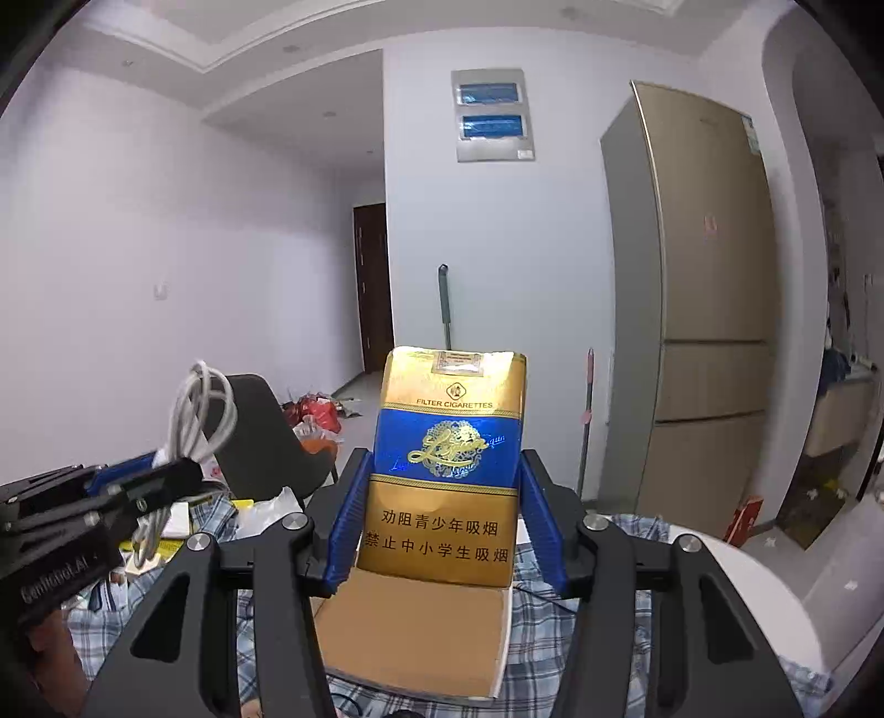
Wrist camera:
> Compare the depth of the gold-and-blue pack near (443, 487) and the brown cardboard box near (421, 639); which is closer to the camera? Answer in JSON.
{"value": "gold-and-blue pack"}
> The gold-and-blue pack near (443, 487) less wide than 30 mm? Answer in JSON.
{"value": false}
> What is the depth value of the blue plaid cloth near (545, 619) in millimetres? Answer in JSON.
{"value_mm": 318}
